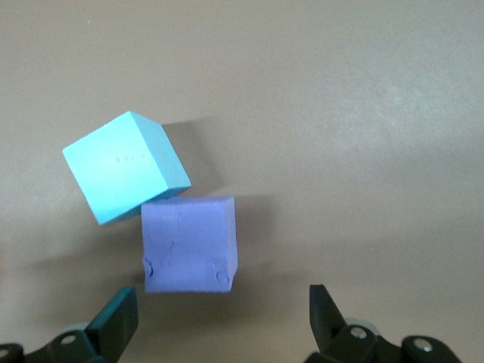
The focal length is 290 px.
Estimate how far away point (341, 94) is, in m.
0.240
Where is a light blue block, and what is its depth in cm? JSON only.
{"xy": [125, 165], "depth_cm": 20.1}
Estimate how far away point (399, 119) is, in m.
0.235
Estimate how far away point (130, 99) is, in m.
0.260
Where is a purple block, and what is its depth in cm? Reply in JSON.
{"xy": [189, 232], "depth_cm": 19.8}
